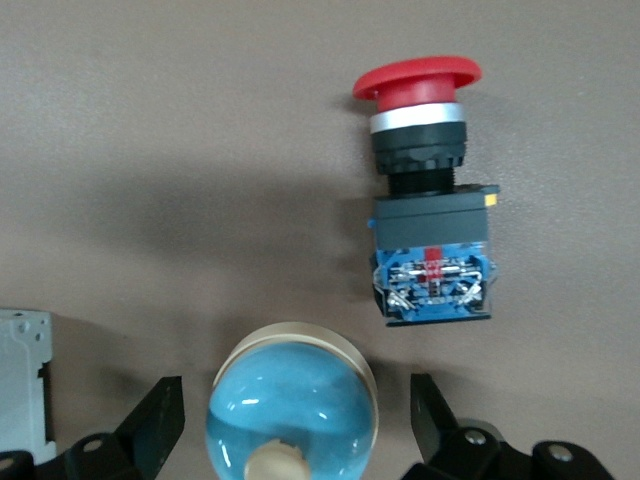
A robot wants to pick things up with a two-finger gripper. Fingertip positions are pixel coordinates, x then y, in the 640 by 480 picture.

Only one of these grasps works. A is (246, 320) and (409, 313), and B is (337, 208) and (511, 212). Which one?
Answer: B

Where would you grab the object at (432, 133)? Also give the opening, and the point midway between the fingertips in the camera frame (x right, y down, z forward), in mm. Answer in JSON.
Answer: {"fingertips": [[336, 207], [511, 189]], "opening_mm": 60, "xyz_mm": [35, -15, 134]}

